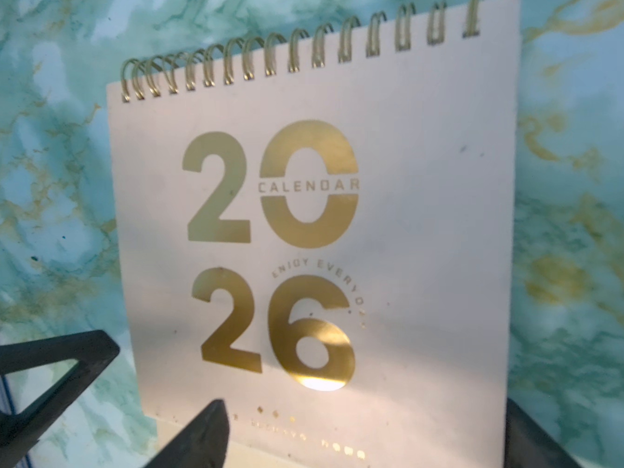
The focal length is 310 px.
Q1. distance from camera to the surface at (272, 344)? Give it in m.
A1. The depth is 0.12 m.

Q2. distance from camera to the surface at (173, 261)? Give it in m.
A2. The depth is 0.14 m.

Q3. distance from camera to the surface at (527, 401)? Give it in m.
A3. The depth is 0.08 m.

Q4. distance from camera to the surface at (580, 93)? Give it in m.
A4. The depth is 0.07 m.

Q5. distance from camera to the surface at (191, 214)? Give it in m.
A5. The depth is 0.13 m.

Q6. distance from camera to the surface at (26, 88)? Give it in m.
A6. The depth is 0.19 m.

